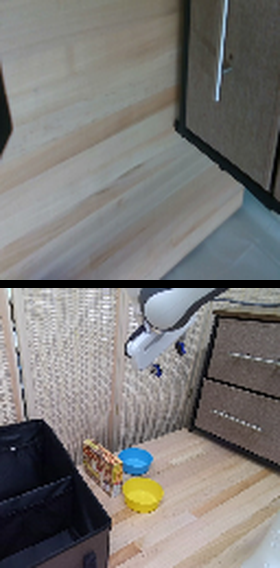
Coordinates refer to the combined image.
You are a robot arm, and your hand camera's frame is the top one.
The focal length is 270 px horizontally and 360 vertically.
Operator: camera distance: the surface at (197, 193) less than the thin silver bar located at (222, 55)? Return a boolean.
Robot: False
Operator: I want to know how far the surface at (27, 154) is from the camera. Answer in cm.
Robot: 42.8 cm.
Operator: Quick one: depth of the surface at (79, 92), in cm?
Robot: 45.2 cm.
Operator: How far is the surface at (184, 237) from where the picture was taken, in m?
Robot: 0.755 m.
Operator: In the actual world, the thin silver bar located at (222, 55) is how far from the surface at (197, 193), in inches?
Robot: 13.8 in.
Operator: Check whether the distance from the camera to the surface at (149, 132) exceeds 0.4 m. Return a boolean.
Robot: True
